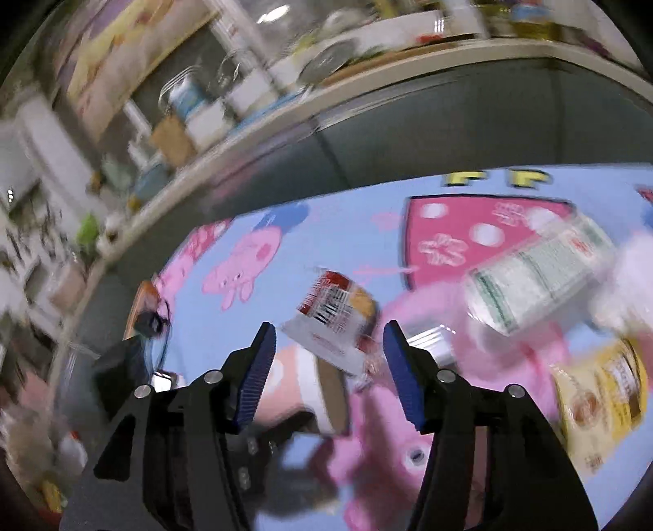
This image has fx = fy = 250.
Q1. Can you tell how far the paper cup at (x=302, y=384) is from the camera? [centimetres] Use a full sentence.
A1. The camera is separated from the paper cup at (x=302, y=384) by 17.0 cm.

Q2. For this photo, is point (x=419, y=404) or the bottle at (x=538, y=274) closer to the camera? Use a full sentence.
A2. From the camera's viewpoint, the closer of point (x=419, y=404) and the bottle at (x=538, y=274) is point (x=419, y=404).

Q3. Checking: how far is the snack wrapper at (x=338, y=315) from my camera right now? [centimetres] Use a full sentence.
A3. Measured from the camera, the snack wrapper at (x=338, y=315) is 19.5 cm away.

